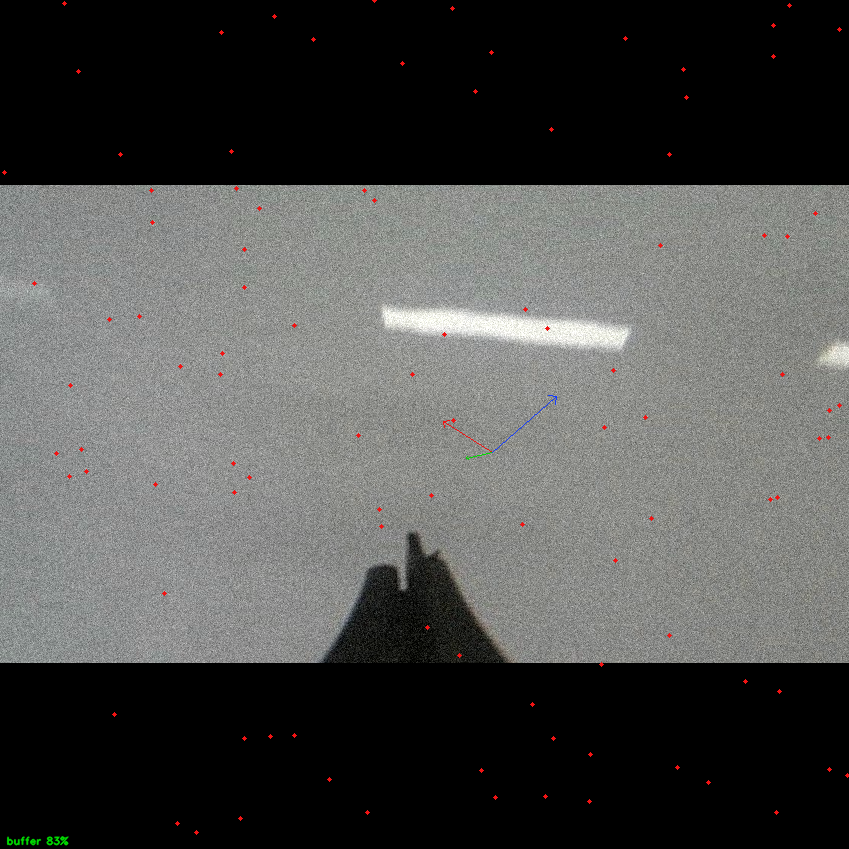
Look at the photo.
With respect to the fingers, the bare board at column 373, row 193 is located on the left.
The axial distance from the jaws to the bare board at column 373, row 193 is 13 in.
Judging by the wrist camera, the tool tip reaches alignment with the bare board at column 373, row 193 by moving up.
